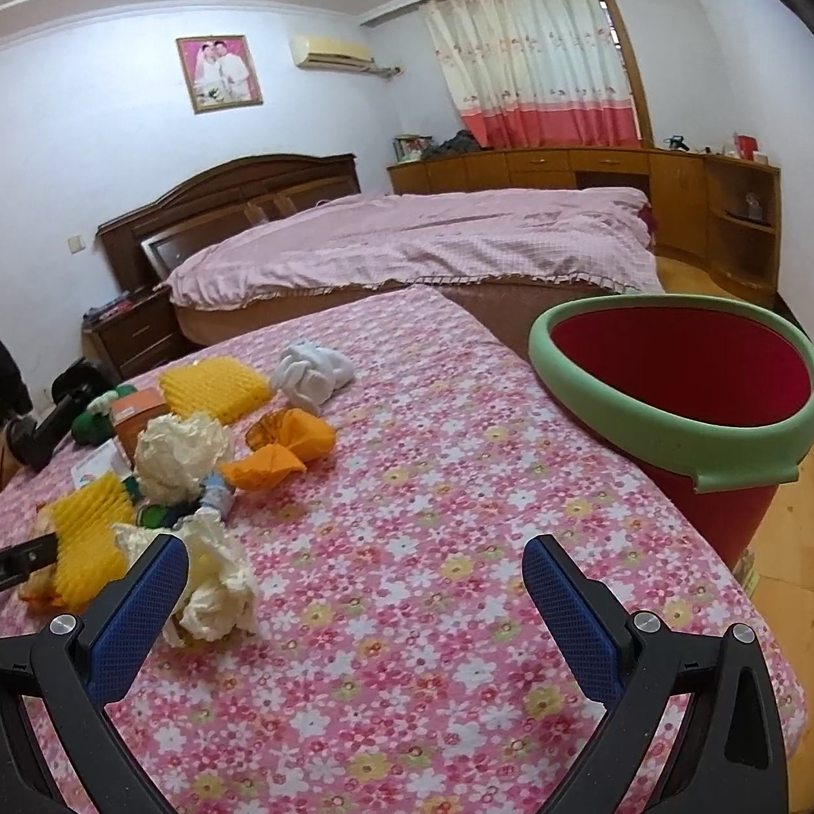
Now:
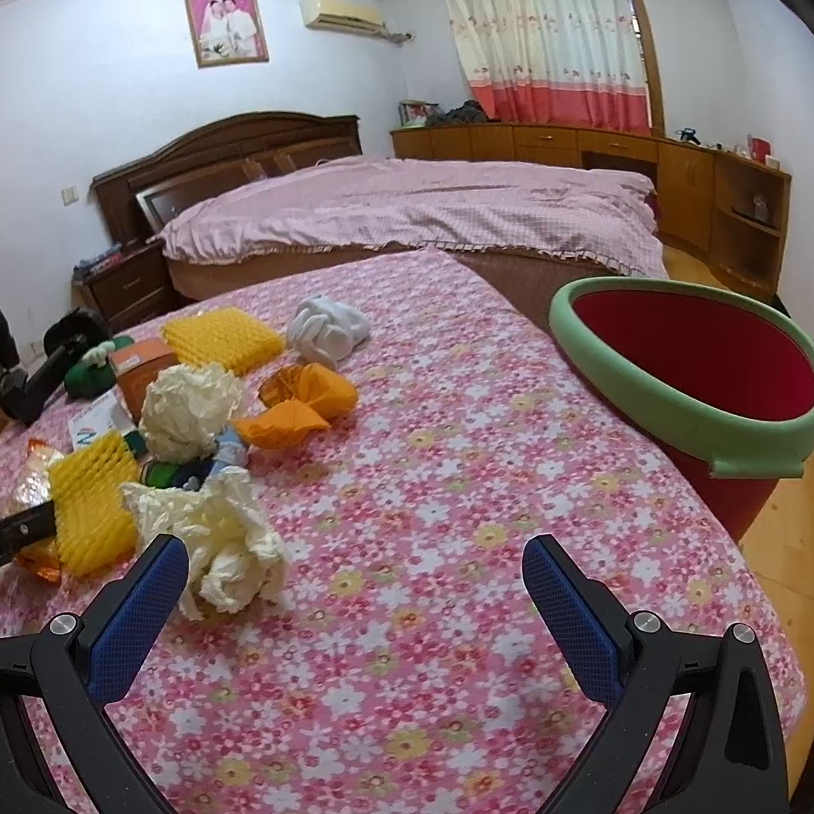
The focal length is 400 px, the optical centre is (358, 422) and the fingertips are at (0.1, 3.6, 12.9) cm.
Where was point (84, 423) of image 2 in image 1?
[86, 469]
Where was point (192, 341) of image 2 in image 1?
[186, 391]
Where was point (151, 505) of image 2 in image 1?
[139, 543]
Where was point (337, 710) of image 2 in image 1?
[304, 733]
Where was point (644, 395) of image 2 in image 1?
[619, 416]
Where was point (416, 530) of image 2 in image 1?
[385, 564]
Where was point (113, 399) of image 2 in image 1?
[113, 447]
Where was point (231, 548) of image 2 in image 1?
[210, 582]
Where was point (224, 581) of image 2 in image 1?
[200, 611]
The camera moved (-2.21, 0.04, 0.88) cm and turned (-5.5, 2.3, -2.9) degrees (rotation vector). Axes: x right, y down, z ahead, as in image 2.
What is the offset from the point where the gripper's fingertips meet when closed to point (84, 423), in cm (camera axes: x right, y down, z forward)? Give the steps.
In image 1: (86, 469)
Lens distortion: too large to triangulate
Estimated depth ≈ 25.3 cm
Right of the camera ≈ -21.0 cm
Down from the camera ≈ 0.0 cm
Offset = (right, down, depth) − fingertips = (-21.0, 0.0, 25.3) − (0.1, 3.6, 12.9) = (-21.1, -3.6, 12.4) cm
Between the fingers? no
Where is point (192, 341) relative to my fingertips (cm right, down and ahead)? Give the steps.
In image 1: (186, 391)
Lens distortion: small
Corrected for the turn = (186, 391) rotated by (5.5, -2.3, 2.9) degrees = (167, 342)
Shift in x = 167 − 192 = -25 px
Pixels from centre = 167 − 358 = -191 px
Depth = (focal length × move right − pixels from centre × move ahead) ÷ shift = (400 × (-2.21) − (-191) × 0.88) ÷ (-25) = (-884 − (-168.08)) ÷ (-25) = -715.92 ÷ (-25) = 28.6 cm
Right of the camera ≈ -12.9 cm
Down from the camera ≈ -6.2 cm
Offset = (right, down, depth) − fingertips = (-12.9, -6.2, 28.6) − (0.1, 3.6, 12.9) = (-13.0, -9.8, 15.7) cm
Between the fingers? no
